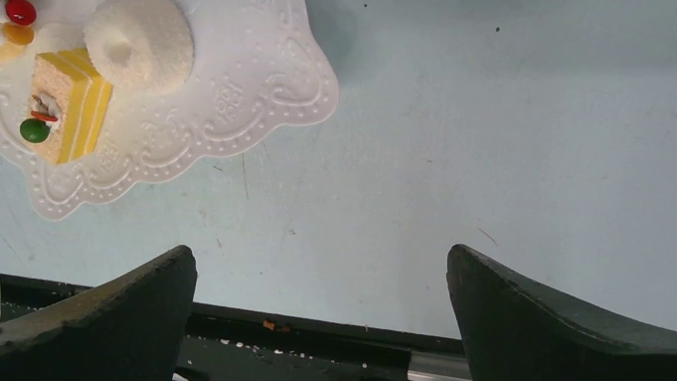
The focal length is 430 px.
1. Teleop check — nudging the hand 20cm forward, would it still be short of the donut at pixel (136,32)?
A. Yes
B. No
B. No
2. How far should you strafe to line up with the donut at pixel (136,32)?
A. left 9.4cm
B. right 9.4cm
A. left 9.4cm
